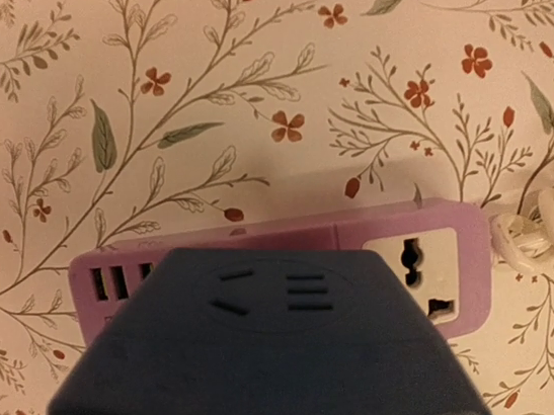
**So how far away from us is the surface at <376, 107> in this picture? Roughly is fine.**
Approx. 135mm.

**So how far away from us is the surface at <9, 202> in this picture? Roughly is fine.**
Approx. 149mm.

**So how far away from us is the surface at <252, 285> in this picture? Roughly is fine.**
Approx. 67mm.

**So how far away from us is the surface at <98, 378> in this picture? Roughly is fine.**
Approx. 37mm.

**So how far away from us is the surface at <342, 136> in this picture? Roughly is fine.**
Approx. 137mm.

